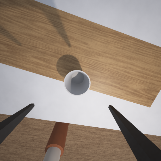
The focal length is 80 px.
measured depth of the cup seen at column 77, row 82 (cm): 29.5
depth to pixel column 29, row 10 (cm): 24.2
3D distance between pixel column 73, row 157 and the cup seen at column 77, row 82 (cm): 159.8
